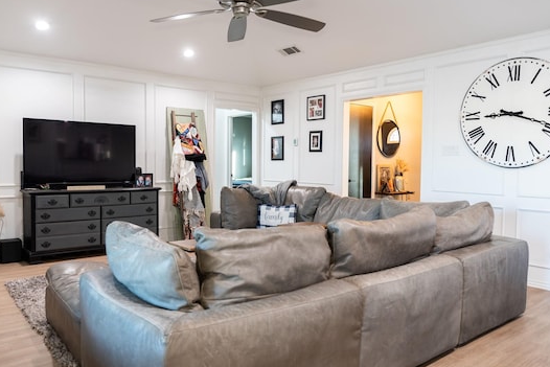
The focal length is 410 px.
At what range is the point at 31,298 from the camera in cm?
356

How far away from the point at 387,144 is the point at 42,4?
222 inches

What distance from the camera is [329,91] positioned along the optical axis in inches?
255

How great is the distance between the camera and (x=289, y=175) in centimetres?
718

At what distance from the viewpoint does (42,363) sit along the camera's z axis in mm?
2462

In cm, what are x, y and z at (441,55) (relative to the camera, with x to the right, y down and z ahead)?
(208, -159, 506)

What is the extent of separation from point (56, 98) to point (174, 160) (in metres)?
1.75

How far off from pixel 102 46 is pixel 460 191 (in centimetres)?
488

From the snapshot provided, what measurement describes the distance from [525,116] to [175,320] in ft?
14.3

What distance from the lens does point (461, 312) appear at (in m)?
2.61

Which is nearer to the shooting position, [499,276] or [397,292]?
[397,292]

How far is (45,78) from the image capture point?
5.32m

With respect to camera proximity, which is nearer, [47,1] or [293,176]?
[47,1]

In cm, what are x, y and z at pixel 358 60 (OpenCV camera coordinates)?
(118, -175, 573)

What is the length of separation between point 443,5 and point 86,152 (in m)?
4.64

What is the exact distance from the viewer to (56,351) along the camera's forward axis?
101 inches

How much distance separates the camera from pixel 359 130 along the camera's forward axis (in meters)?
6.72

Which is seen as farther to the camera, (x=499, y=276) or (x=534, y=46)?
(x=534, y=46)

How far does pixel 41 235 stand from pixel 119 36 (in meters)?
2.62

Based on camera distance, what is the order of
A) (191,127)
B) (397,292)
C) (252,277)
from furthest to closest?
(191,127), (397,292), (252,277)

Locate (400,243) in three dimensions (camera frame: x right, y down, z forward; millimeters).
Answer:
(725, 343, 2342)

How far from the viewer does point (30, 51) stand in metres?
5.12

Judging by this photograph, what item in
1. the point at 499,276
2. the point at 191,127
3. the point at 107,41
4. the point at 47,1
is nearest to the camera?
the point at 499,276
